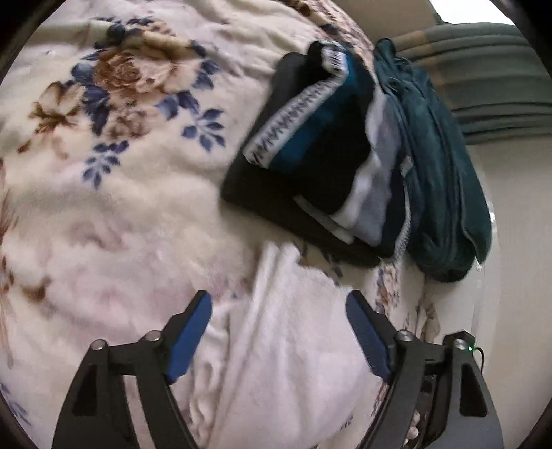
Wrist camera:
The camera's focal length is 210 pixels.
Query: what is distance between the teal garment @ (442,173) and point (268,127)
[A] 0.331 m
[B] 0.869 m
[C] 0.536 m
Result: [C]
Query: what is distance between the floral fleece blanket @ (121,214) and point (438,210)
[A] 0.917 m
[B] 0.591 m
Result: [B]
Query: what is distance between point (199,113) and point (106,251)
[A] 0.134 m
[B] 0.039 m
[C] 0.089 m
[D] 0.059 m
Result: [A]
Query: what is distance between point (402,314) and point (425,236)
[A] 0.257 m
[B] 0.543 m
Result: [A]
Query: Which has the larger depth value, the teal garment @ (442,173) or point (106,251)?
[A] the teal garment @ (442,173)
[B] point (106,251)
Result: [A]
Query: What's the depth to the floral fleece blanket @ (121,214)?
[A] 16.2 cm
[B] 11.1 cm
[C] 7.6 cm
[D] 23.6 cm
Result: [B]
